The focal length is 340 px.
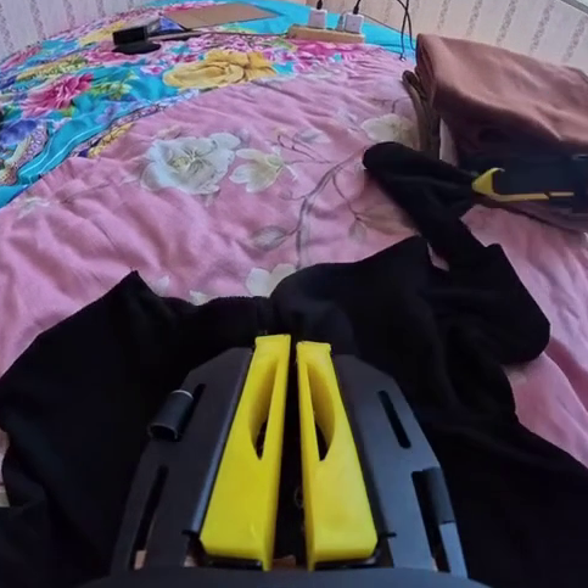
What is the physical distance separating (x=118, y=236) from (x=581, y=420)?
18.71 inches

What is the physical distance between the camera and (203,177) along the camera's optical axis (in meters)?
0.368

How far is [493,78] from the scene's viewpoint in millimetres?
389

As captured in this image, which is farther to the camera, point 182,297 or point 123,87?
point 123,87

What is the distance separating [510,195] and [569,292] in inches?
5.62

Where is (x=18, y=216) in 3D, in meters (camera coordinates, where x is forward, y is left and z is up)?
(0.347, 0.344, 0.108)

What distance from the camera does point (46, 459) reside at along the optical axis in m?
0.193

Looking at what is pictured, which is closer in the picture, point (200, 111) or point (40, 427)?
point (40, 427)

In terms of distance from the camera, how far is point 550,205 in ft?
1.203

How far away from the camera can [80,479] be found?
192mm

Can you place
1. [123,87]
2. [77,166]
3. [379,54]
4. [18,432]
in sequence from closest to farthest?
[18,432]
[77,166]
[123,87]
[379,54]

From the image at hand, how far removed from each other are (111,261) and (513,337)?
363 millimetres

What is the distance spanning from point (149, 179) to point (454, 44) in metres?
0.503

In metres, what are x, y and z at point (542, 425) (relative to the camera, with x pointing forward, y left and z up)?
(0.228, -0.210, -0.104)

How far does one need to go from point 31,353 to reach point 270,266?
0.722ft

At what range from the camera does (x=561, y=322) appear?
0.291 m

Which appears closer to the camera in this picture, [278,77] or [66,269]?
[66,269]

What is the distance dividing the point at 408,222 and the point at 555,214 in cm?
22.5

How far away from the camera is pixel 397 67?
0.659 metres

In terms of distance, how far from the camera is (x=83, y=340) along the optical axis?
238 mm

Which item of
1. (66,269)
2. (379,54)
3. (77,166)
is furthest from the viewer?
(379,54)

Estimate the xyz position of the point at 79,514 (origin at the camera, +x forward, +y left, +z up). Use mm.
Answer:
(176, 150, -146)

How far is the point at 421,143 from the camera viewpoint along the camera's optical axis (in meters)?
0.455
